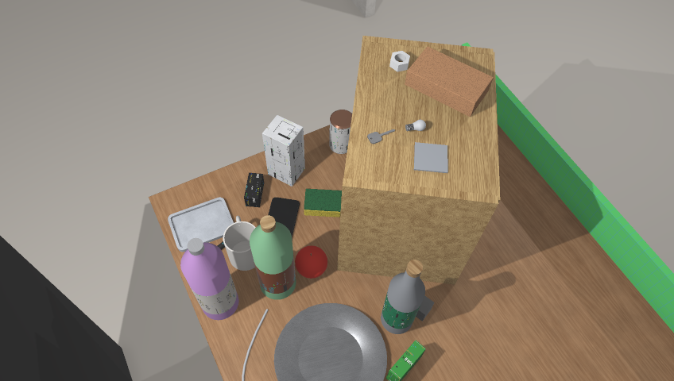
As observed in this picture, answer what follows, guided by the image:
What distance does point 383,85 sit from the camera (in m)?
1.179

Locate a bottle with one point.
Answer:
[210,279]

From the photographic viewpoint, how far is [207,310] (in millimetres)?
1259

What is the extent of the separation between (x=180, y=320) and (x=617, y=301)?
1.582 m

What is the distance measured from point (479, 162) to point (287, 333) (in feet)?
1.910

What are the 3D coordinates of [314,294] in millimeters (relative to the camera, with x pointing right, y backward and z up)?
(-55, -1348, -250)

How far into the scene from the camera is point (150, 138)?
8.803 feet

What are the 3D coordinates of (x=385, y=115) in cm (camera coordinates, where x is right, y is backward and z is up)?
(9.9, -113.6, 15.3)

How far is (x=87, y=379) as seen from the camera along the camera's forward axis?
5.054ft

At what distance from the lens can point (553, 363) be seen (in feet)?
4.183

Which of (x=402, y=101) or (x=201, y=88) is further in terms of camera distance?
(x=201, y=88)

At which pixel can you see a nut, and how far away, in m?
(400,57), 1.210 m

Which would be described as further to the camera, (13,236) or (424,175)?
(13,236)

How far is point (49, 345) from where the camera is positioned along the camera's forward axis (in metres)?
1.349

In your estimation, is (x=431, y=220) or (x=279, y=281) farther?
(x=279, y=281)

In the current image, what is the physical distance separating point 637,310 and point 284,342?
0.849 meters

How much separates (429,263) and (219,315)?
0.497 m

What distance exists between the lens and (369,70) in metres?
1.201

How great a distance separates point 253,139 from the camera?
2.696 meters

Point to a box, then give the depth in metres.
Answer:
(406, 362), 1.196 metres
